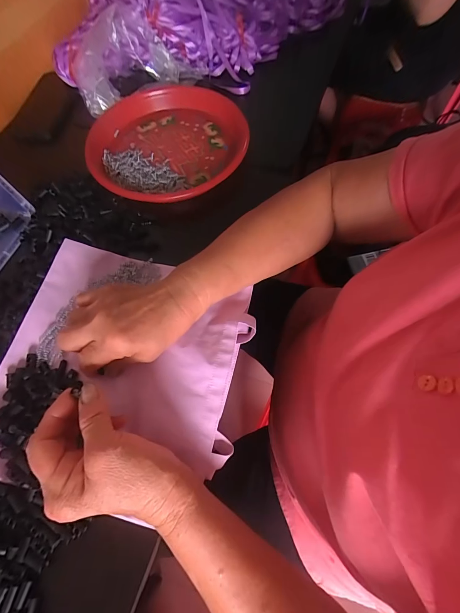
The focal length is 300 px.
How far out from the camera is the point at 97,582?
261mm

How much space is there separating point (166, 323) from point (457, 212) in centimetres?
25.2

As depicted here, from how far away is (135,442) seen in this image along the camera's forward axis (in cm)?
23.2

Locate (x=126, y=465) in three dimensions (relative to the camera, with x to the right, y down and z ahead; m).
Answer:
(-0.075, 0.115, 0.215)

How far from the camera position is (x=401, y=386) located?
224 mm

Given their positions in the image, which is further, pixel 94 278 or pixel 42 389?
pixel 94 278

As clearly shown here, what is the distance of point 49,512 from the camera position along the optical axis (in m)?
0.20

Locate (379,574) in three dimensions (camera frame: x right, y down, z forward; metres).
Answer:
(0.106, 0.190, 0.211)

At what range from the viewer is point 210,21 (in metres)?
0.50

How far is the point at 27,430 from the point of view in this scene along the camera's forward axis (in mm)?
288

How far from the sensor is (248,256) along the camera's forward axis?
1.040 feet

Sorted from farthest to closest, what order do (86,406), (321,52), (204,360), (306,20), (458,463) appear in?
(321,52)
(306,20)
(204,360)
(86,406)
(458,463)

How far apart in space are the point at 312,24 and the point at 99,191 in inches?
22.76

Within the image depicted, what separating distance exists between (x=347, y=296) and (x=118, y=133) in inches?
17.16

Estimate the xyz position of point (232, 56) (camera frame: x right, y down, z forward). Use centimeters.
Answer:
(0.5, -45.4, 54.1)

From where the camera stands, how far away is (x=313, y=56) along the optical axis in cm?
70.1

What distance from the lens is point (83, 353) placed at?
0.28 m

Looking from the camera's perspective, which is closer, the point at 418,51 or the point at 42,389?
the point at 42,389

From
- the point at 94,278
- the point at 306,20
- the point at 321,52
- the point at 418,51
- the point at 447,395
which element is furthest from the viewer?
the point at 418,51

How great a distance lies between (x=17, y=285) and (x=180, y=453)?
0.28 m

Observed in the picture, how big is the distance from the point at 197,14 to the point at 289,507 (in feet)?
2.50

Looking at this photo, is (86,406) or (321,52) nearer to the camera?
(86,406)
